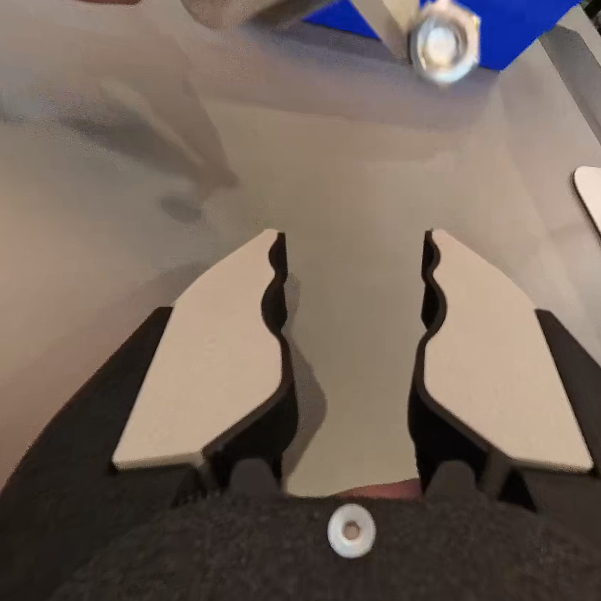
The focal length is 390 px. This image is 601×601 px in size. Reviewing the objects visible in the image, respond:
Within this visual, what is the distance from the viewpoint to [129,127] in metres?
0.202

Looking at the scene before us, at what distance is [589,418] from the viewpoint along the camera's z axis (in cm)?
6.3

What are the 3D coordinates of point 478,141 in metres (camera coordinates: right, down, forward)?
(0.148, -0.134, 0.293)

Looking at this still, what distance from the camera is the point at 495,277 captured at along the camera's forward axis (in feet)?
0.315

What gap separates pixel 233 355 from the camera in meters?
0.083

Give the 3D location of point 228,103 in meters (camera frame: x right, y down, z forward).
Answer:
(-0.042, -0.118, 0.226)

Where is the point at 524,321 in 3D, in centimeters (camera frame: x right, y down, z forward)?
(5.1, 0.4, 8.2)

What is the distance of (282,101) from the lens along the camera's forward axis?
0.788ft

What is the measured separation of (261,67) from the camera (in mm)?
245

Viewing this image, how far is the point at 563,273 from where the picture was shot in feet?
0.874

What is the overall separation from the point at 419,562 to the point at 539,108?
0.437 metres

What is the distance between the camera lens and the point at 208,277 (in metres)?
0.106

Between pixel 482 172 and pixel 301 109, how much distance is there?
149 mm

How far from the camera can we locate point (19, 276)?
0.545ft
